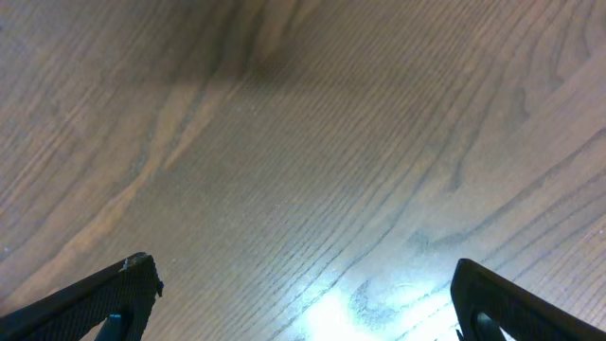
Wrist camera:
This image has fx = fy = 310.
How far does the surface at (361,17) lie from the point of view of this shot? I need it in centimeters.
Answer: 23.7
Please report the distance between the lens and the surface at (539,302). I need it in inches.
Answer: 2.6
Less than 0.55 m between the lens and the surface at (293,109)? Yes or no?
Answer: Yes
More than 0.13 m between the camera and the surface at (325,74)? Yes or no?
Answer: Yes
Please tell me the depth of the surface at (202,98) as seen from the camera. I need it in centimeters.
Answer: 24.4
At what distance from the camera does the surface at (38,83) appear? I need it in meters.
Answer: 0.247
